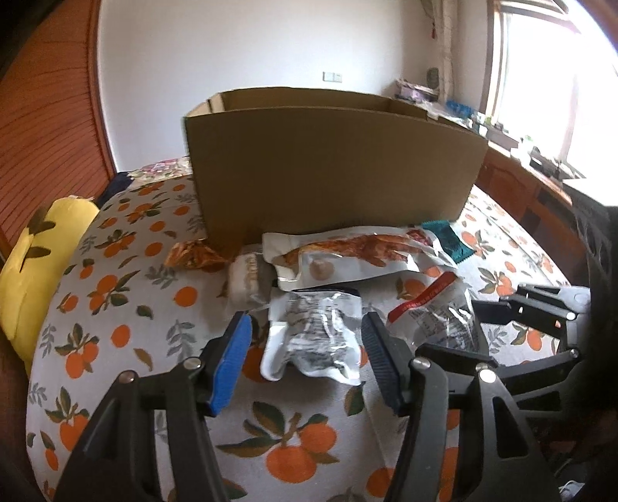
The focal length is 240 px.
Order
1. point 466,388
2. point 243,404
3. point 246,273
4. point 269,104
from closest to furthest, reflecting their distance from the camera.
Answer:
point 466,388 → point 243,404 → point 246,273 → point 269,104

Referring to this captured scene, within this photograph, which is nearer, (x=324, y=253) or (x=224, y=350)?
(x=224, y=350)

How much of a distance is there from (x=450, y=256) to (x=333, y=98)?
30.6 cm

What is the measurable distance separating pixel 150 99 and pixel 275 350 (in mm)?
2088

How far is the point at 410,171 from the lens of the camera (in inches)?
7.79

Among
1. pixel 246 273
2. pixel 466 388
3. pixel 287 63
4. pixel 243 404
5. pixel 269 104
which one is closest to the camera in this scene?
pixel 466 388

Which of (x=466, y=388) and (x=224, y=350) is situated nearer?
(x=466, y=388)

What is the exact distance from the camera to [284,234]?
8.57 inches

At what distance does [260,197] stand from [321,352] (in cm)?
12.5

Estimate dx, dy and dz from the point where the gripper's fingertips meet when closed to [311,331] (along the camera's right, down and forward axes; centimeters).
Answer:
(0.3, 1.0, 0.5)

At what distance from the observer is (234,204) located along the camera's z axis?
0.600 feet

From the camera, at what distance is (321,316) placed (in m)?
0.144

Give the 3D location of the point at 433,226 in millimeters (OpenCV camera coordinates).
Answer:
(146, -35, 246)

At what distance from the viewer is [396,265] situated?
0.183 metres

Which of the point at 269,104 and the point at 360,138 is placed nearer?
the point at 360,138

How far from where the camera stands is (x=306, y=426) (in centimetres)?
10.9

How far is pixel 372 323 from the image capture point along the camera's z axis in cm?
10.4

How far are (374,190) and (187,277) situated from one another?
183 mm

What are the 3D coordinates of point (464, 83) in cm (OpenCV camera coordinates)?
(131.8, -144.1, 124.6)

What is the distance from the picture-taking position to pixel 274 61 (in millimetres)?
1368

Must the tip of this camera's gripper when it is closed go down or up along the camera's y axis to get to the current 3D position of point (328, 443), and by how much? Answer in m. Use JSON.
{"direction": "down", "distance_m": 0.070}

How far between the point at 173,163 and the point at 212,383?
4.002 ft

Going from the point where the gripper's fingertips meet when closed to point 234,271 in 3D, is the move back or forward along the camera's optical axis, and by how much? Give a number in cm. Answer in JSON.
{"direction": "forward", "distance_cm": 4.4}

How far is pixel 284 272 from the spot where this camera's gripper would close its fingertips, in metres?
0.048

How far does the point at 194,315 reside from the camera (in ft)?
0.520

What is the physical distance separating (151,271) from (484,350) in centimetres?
28.5

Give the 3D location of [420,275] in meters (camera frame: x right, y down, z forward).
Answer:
(0.103, 0.017, 0.200)
